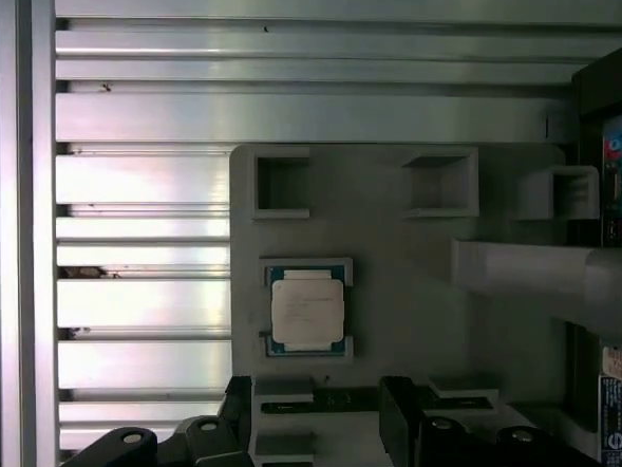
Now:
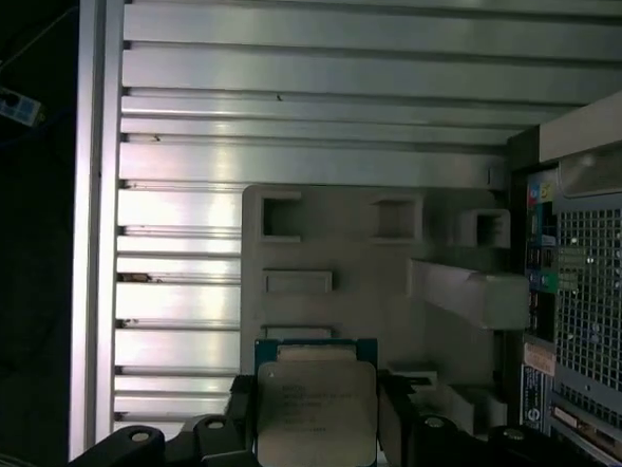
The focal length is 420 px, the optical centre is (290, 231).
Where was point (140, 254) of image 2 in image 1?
[90, 241]
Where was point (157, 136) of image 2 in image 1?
[108, 84]
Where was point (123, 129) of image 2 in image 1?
[58, 75]
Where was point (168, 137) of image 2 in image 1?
[122, 85]
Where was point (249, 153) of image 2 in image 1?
[236, 103]
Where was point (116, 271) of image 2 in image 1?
[57, 264]
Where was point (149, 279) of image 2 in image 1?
[102, 274]
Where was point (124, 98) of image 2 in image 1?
[58, 34]
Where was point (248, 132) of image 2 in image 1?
[234, 75]
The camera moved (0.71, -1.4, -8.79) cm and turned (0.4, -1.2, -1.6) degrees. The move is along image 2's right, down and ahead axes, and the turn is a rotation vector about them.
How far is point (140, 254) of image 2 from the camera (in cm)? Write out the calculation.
Same point in image 1: (90, 241)
Lens distortion: small
Corrected for the turn = (90, 241) rotated by (-0.4, 1.2, 1.6) degrees = (100, 238)
Parallax in x = 100 - 140 = -40 px
Pixels from centre = 100 - 290 = -190 px
Depth = (focal length × move right - pixels from centre × move ahead) / parallax = (420 × 0.71 - (-190) × (-8.79)) / (-40) = (298.2 - 1670.1) / (-40) = -1371.9 / (-40) = 34.3 cm
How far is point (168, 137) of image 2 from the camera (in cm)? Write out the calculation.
Same point in image 1: (122, 85)
Lens distortion: small
Corrected for the turn = (122, 85) rotated by (-0.4, 1.2, 1.6) degrees = (137, 85)
Parallax in y = 85 - 137 = -52 px
Pixels from centre = 85 - 231 = -146 px
Depth = (focal length × move down - pixels from centre × move ahead) / parallax = (420 × (-1.4) - (-146) × (-8.79)) / (-52) = (-588 - 1283.34) / (-52) = -1871.34 / (-52) = 36.0 cm
